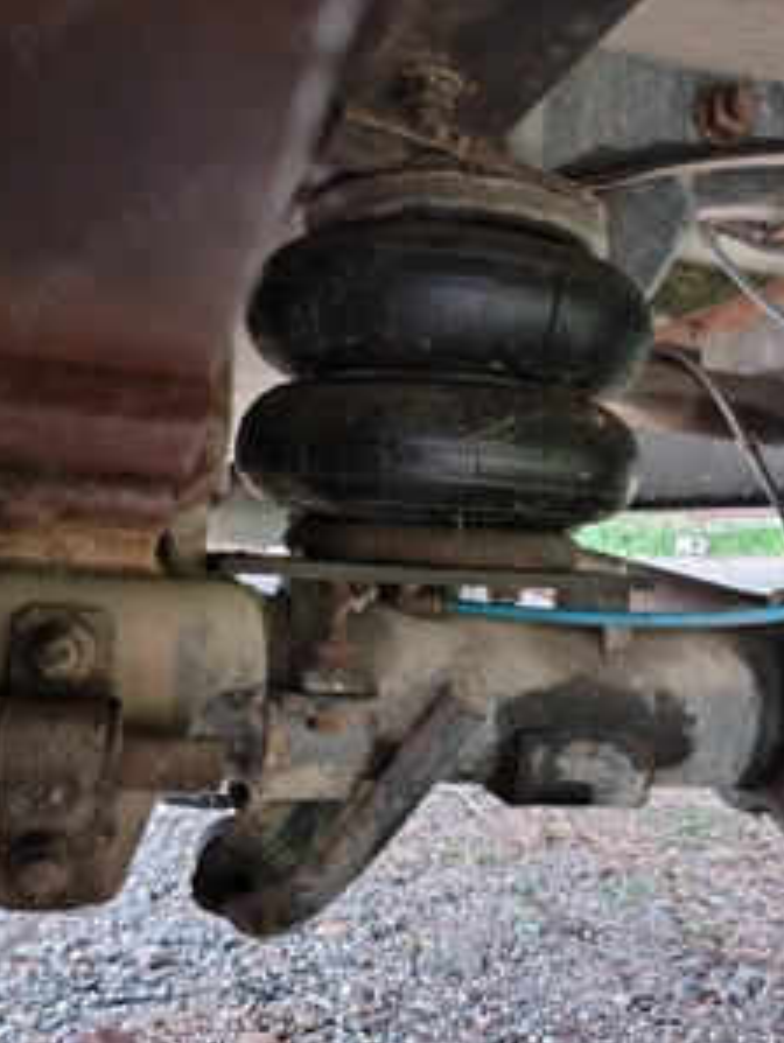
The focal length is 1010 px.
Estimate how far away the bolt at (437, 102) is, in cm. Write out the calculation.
Edges: (434, 63), (434, 139)
Real span ≈ 2.8 cm
Span in the image = 139 - 63 = 76 px
Distance = focal length · real span / span in the image = 1010 · 2.8 / 76 = 37.2 cm
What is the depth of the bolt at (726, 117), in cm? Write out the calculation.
Edges: (692, 113), (758, 113)
Real span ≈ 3.3 cm
Span in the image = 758 - 692 = 66 px
Distance = focal length · real span / span in the image = 1010 · 3.3 / 66 = 50.5 cm
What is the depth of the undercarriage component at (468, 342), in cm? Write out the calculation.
Edges: (247, 329), (650, 329)
Real span ≈ 17.1 cm
Span in the image = 650 - 247 = 403 px
Distance = focal length · real span / span in the image = 1010 · 17.1 / 403 = 42.9 cm
